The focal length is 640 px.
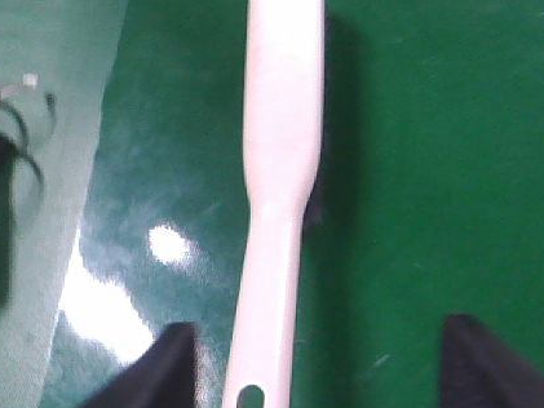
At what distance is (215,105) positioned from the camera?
37.5 cm

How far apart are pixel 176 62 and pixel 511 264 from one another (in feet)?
0.74

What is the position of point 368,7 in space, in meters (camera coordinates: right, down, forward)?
(0.060, -0.122, 0.390)

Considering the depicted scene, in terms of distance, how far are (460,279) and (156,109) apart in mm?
198

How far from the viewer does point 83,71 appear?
1.285ft

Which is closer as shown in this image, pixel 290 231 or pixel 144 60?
pixel 290 231

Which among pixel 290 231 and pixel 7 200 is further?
pixel 7 200

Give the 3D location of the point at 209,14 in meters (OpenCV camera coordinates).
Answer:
(-0.038, -0.118, 0.398)

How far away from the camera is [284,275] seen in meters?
0.26

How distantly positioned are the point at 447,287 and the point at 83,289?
0.19 metres

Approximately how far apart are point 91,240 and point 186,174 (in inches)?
2.47

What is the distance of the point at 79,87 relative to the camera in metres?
0.39

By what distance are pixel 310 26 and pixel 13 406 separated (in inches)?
9.49

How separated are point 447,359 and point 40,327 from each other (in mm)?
276

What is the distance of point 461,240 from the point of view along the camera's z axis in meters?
0.33

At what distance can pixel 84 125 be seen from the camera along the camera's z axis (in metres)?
0.38

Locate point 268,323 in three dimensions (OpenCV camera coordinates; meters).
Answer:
(-0.001, 0.047, 0.250)

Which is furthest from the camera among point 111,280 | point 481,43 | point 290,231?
point 481,43

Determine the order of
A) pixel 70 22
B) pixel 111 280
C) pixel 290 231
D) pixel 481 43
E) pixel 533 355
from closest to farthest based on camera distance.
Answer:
1. pixel 290 231
2. pixel 533 355
3. pixel 111 280
4. pixel 481 43
5. pixel 70 22

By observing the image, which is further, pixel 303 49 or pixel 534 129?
pixel 534 129

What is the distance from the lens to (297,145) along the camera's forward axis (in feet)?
0.96

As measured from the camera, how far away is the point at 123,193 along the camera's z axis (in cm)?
36.1

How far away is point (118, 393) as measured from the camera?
0.296 feet
